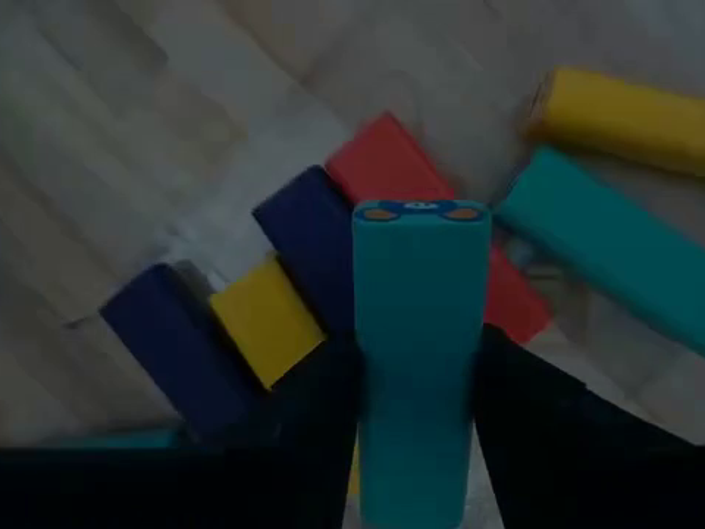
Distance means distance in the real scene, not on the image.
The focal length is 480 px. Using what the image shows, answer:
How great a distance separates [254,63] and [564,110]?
0.09 m

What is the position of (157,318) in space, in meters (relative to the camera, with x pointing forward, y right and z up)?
(0.146, -0.059, -0.016)

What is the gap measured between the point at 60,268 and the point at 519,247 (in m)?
0.15

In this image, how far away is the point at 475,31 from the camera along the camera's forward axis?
0.465 ft

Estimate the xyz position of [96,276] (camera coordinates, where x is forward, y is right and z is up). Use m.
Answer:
(0.167, -0.088, -0.004)

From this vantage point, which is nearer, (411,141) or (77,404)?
(411,141)

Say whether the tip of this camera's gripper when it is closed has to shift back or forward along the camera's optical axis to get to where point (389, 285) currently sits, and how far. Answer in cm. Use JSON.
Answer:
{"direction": "back", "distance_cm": 2.4}

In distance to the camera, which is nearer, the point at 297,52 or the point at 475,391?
the point at 475,391

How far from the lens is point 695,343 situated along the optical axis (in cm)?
12.6

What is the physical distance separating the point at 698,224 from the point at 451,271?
0.341 ft

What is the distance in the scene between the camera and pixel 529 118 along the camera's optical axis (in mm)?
139

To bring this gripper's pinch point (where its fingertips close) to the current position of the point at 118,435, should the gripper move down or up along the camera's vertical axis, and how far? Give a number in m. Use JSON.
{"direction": "down", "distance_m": 0.041}

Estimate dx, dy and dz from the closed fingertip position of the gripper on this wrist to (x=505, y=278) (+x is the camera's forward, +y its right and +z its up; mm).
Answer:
(22, 28, 15)

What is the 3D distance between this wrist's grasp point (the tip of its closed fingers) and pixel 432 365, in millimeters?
18

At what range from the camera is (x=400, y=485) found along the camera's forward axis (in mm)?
103

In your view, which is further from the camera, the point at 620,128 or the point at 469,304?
the point at 620,128

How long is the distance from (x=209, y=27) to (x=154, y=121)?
35 millimetres

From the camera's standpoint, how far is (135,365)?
0.17 m

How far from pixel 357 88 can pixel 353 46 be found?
0.043 feet

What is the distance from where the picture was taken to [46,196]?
167 mm

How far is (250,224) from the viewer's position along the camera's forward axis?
0.16m

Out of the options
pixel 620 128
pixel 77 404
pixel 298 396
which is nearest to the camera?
pixel 298 396

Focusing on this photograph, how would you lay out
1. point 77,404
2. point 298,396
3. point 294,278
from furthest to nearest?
point 77,404
point 294,278
point 298,396

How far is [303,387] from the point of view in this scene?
75 millimetres

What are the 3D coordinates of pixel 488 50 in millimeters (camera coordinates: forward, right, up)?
(142, 41, 64)

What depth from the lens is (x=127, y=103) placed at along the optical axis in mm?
159
